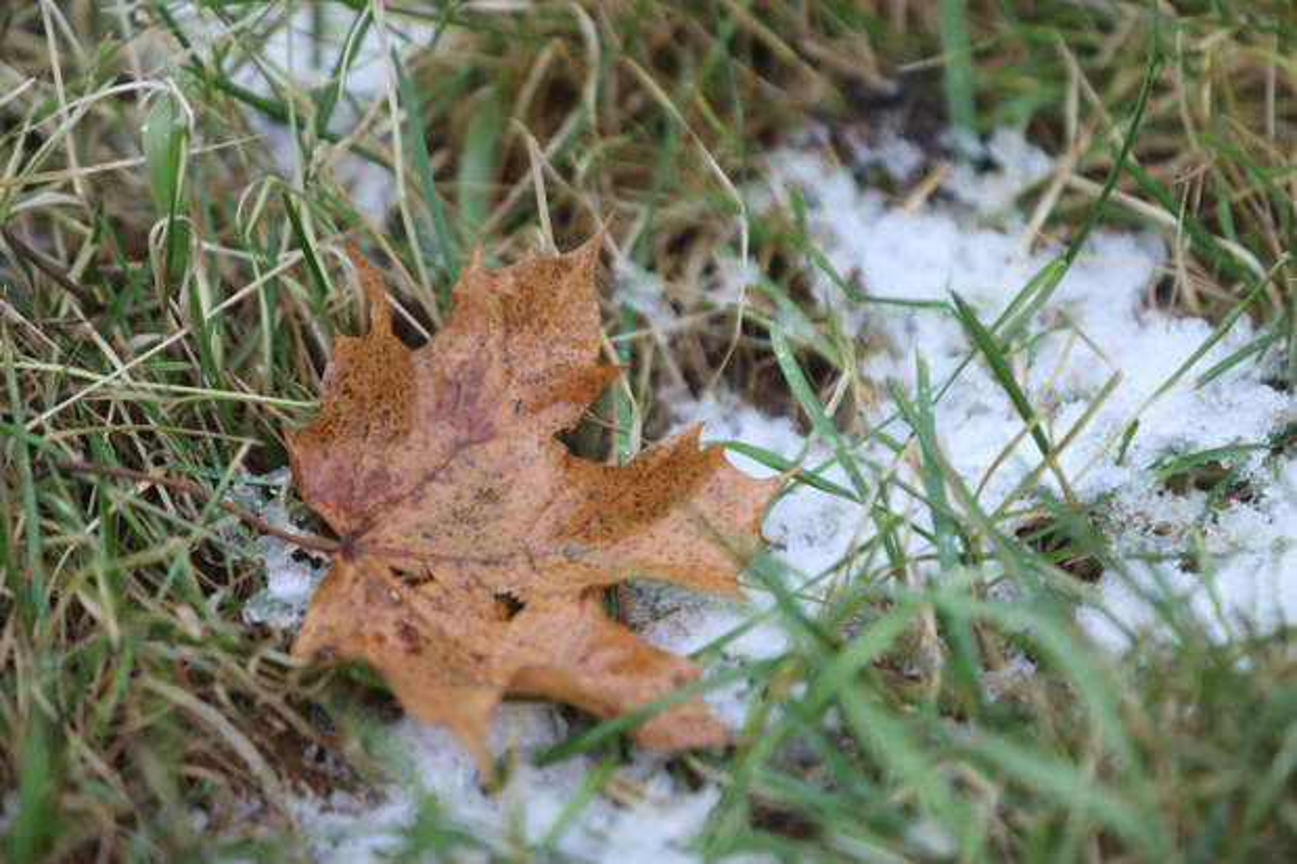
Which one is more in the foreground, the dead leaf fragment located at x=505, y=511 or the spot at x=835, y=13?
The dead leaf fragment located at x=505, y=511.

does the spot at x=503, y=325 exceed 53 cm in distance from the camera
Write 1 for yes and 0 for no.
0

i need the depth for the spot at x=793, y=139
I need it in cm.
36 cm.

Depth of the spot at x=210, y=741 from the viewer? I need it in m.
0.23 m.

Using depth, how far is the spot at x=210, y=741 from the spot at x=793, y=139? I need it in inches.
9 in.

